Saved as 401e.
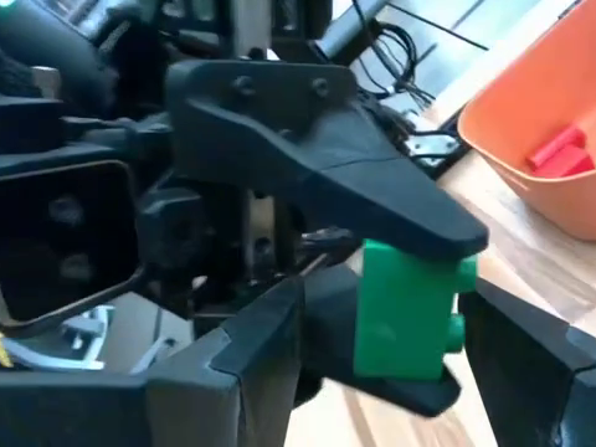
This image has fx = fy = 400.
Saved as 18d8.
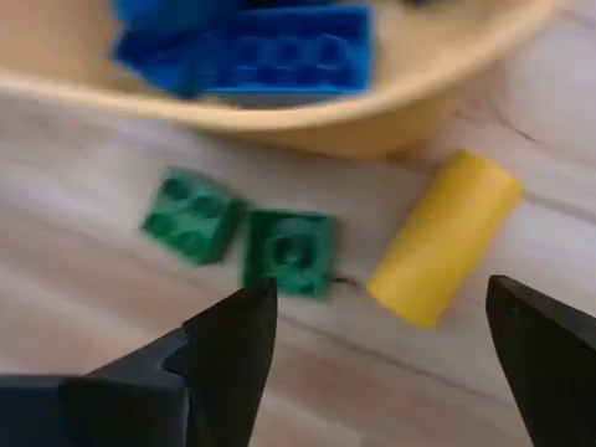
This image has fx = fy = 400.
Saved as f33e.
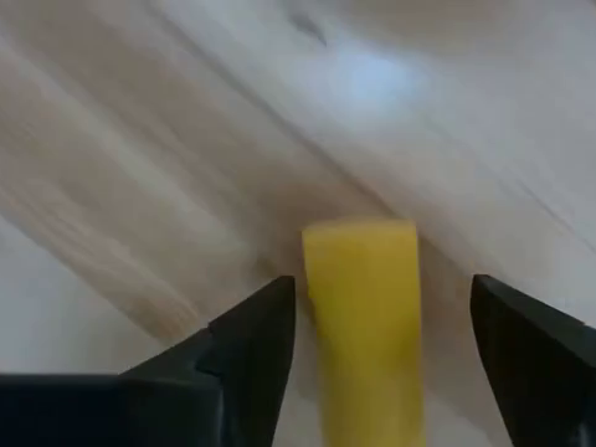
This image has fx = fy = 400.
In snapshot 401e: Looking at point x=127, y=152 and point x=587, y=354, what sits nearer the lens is point x=587, y=354.
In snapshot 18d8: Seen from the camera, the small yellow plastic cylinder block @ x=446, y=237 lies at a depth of 134 mm.
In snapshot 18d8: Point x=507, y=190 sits 132 mm from the camera.
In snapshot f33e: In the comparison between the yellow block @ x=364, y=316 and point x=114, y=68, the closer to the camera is the yellow block @ x=364, y=316.
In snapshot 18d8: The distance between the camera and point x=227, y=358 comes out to 73 mm.
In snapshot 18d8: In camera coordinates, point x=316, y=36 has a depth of 148 mm.
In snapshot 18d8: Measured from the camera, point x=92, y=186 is 211 mm away.
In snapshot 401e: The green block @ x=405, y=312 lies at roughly 78 mm from the camera.
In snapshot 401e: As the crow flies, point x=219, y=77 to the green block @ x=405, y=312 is 73 mm.
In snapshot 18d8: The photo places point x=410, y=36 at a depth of 161 mm.
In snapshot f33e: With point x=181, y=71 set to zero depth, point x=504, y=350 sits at -38 mm.
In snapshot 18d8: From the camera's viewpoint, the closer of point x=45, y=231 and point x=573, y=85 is point x=573, y=85.
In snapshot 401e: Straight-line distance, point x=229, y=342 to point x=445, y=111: 696 mm.
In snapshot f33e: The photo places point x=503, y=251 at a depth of 113 mm.
